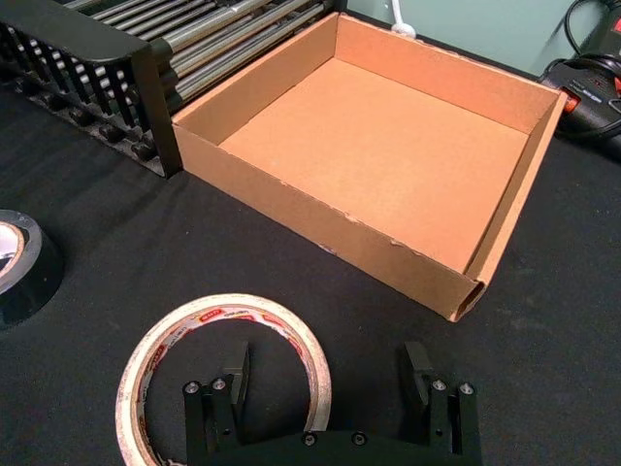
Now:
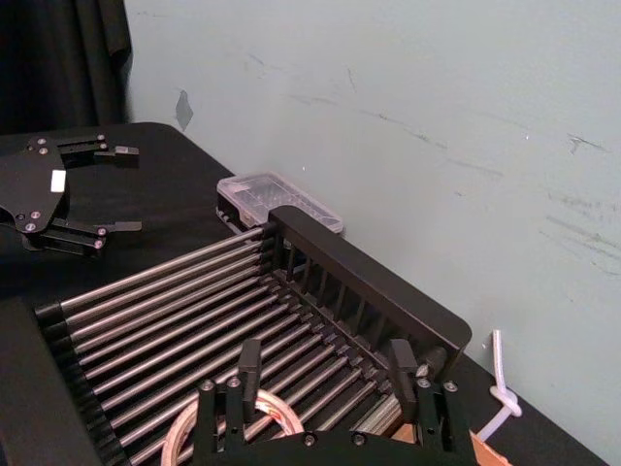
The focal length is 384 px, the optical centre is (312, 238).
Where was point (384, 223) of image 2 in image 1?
out of view
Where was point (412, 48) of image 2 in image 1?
out of view
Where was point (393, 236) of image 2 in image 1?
out of view
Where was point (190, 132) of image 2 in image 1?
out of view
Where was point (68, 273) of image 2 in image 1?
out of view
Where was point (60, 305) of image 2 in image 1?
out of view
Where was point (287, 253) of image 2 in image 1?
out of view
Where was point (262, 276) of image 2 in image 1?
out of view
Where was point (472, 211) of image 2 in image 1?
out of view
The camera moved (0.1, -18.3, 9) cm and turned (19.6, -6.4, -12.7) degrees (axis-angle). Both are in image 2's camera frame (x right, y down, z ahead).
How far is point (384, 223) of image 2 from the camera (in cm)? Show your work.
Match in image 1: out of view, so can't triangulate
Depth ~ 41.8 cm
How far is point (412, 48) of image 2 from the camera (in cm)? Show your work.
Match in image 1: out of view, so can't triangulate
Depth ~ 33.3 cm
